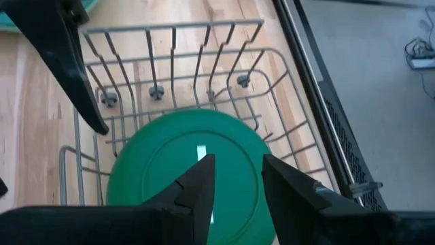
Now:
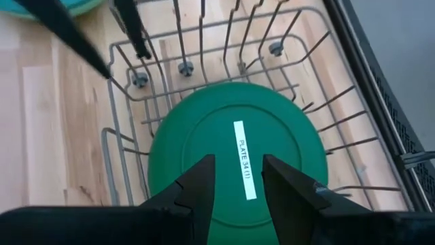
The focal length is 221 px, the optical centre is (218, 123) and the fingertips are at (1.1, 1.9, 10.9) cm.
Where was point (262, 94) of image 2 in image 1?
[228, 121]
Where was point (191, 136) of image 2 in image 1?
[155, 158]
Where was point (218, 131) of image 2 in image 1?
[181, 154]
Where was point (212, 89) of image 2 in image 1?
[180, 114]
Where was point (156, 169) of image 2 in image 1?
[116, 190]
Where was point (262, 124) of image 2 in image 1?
[225, 150]
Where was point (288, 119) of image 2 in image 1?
[249, 147]
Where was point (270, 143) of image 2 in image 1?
[230, 169]
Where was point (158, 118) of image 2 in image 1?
[123, 139]
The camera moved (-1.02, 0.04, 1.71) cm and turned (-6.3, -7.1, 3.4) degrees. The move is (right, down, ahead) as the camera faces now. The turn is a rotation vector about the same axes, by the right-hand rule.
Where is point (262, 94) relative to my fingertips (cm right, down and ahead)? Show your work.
Match in image 1: (228, 121)
Lens distortion: small
With the camera's turn undone = (228, 121) rotated by (6.3, 7.1, -3.4) degrees = (255, 95)
Parallax in x = 255 - 262 = -7 px, too small to triangulate
Depth by eye ≈ 30.7 cm
Right of the camera = (x - centre x) × depth / focal length = (262 - 218) × 30.7 / 221 = 6.1 cm
Down from the camera = (y - centre y) × depth / focal length = (94 - 123) × 30.7 / 221 = -4.0 cm
From the fingertips = (right, down, depth) - fingertips = (6.1, -4.0, 30.7) - (1.1, 1.9, 10.9) = (5.0, -5.9, 19.8) cm
Between the fingers? no
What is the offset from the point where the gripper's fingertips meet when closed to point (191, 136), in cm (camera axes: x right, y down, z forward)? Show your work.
Match in image 1: (155, 158)
Lens distortion: small
With the camera's turn undone = (155, 158) rotated by (6.3, 7.1, -3.4) degrees = (186, 136)
Parallax in x = 186 - 191 = -5 px, too small to triangulate
Depth by eye ≈ 28.1 cm
Right of the camera = (x - centre x) × depth / focal length = (191 - 218) × 28.1 / 221 = -3.4 cm
Down from the camera = (y - centre y) × depth / focal length = (136 - 123) × 28.1 / 221 = 1.7 cm
From the fingertips = (right, down, depth) - fingertips = (-3.4, 1.7, 28.1) - (1.1, 1.9, 10.9) = (-4.5, -0.2, 17.2) cm
Between the fingers? no
